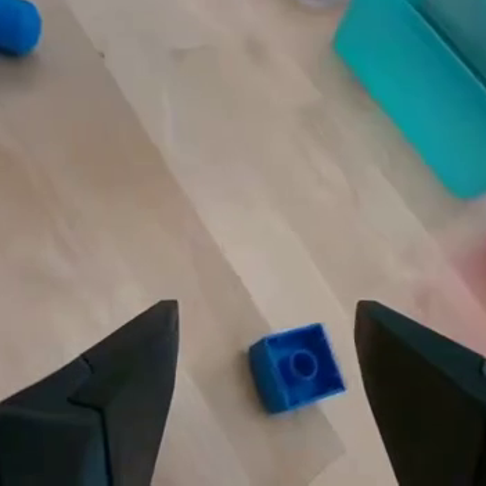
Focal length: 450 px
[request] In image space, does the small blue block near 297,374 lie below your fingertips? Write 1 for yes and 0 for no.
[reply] 1
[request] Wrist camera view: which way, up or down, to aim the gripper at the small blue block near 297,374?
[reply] Down
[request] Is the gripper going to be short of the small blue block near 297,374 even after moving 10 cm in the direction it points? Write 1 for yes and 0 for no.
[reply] 0
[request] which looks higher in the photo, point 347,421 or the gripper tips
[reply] The gripper tips
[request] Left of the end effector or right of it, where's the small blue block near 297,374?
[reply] Right
